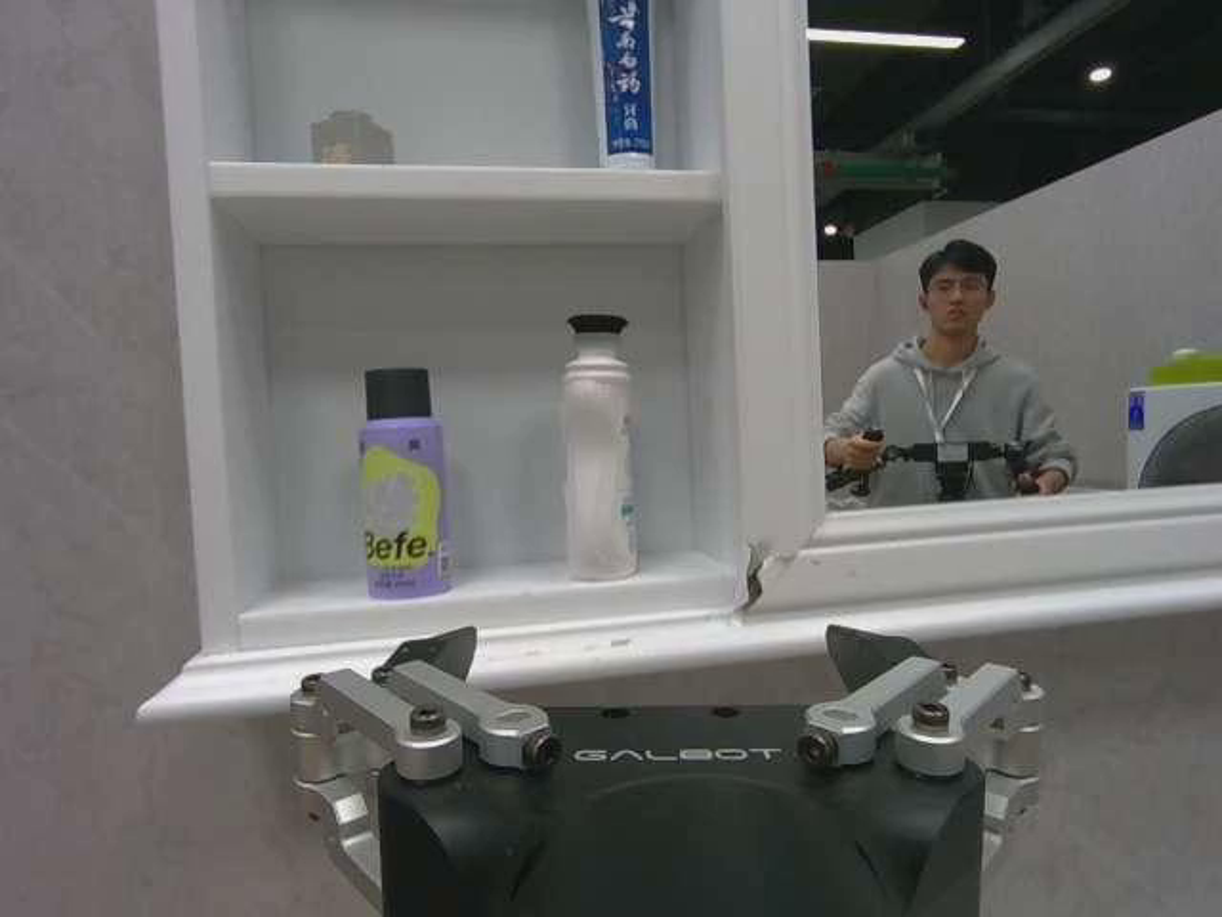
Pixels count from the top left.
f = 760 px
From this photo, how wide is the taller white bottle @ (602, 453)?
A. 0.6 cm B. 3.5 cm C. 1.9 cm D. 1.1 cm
B
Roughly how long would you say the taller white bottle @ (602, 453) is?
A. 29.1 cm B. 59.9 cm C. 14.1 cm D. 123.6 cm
C
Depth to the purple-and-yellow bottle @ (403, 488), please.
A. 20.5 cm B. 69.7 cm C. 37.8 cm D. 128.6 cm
C
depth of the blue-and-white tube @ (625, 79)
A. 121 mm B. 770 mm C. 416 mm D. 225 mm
C
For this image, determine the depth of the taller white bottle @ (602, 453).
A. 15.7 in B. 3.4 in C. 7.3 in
A
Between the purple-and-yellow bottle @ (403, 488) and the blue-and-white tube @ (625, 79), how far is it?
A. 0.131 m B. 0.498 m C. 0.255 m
C
